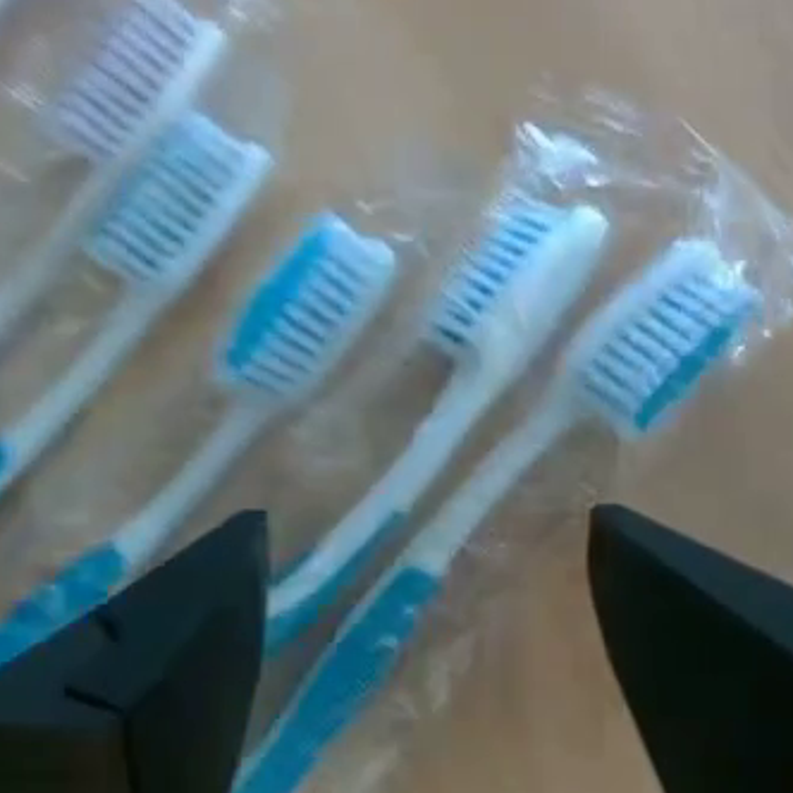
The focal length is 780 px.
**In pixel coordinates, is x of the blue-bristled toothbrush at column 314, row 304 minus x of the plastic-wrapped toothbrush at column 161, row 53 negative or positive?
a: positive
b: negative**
a

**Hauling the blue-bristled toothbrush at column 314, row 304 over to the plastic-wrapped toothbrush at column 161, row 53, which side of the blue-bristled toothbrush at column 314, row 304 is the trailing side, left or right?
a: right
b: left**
a

